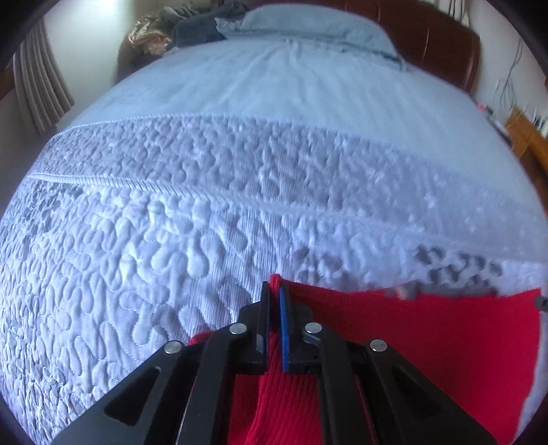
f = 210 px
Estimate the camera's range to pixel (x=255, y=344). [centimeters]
about 7 cm
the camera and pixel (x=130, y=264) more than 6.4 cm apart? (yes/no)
yes
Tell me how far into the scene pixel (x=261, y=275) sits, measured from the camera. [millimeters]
about 168 mm
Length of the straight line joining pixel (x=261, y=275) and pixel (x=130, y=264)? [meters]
about 0.12 m
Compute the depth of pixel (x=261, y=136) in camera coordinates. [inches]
about 10 in
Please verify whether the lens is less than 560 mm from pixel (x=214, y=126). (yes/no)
yes
